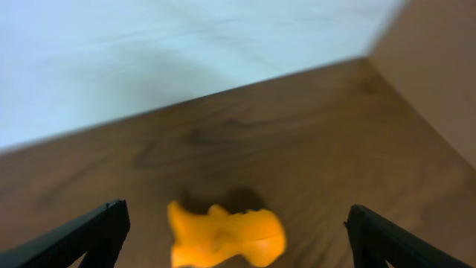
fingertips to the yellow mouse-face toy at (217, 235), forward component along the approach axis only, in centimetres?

14.2

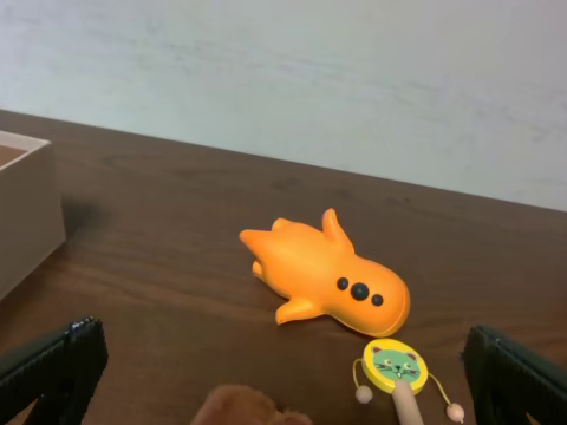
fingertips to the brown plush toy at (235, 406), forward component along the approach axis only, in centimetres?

5.9

